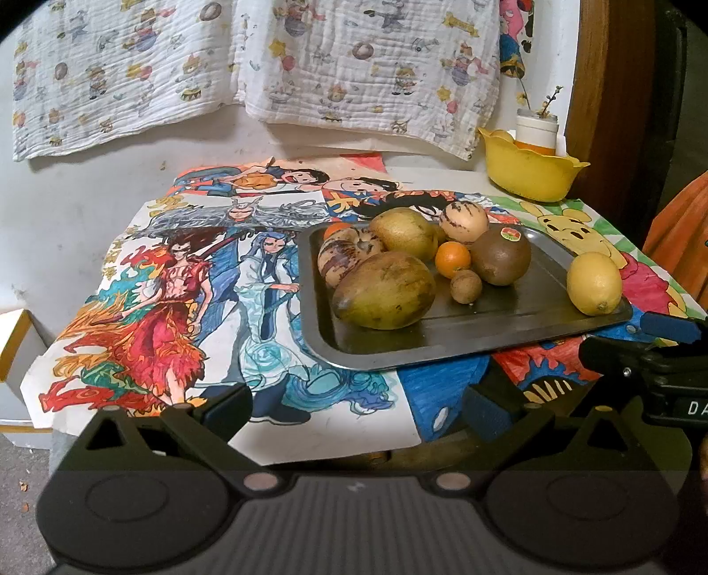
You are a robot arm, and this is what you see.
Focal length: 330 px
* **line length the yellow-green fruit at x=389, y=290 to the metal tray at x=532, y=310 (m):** 0.147
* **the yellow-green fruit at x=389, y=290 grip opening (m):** 0.065
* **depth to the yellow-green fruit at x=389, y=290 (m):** 0.198
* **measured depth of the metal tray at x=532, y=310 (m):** 0.258
